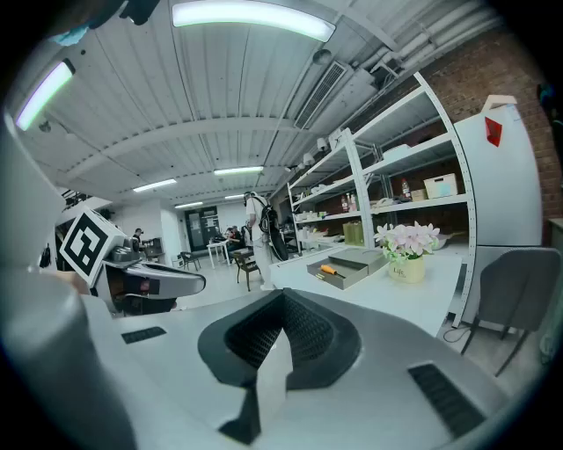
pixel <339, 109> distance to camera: 152.0 cm
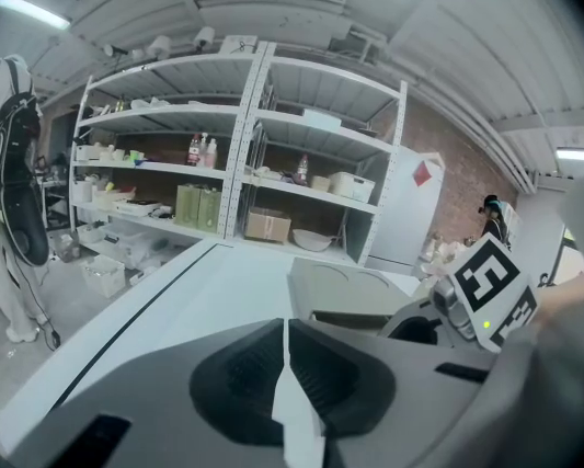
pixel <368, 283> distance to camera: 33.3 cm
